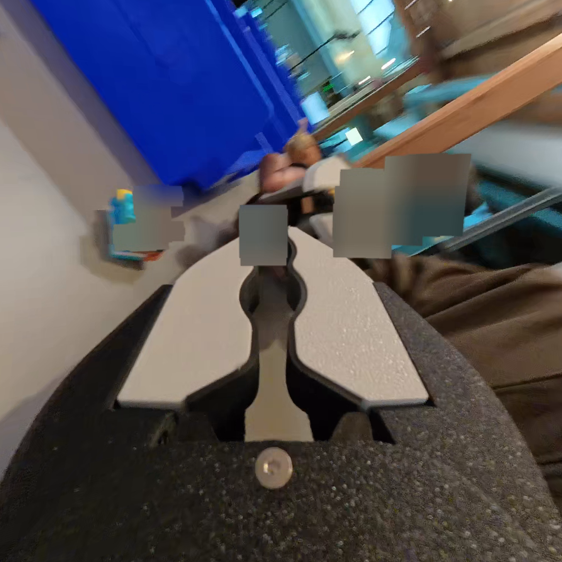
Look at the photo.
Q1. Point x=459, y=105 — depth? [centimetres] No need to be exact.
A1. 153 centimetres

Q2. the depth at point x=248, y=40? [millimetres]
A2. 343 millimetres

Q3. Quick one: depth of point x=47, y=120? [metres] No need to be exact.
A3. 0.16 metres

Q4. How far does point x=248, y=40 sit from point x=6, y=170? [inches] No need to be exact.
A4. 13 inches

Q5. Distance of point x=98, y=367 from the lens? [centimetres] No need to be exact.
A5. 7 centimetres

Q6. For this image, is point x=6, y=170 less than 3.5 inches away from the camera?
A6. Nope

